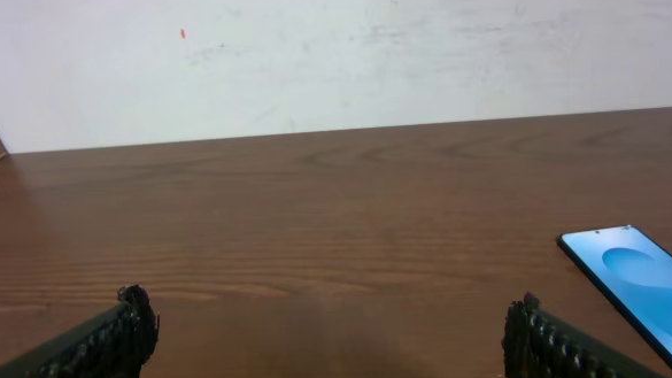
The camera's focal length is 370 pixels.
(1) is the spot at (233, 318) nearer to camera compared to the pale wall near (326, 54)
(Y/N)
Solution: Y
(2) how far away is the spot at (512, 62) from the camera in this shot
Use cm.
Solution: 56.7
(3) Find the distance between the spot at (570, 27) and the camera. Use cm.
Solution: 54.6
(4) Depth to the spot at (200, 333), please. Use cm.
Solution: 28.7
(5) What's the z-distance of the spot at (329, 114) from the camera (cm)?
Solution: 59.6
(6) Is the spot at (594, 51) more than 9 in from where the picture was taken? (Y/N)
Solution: Y
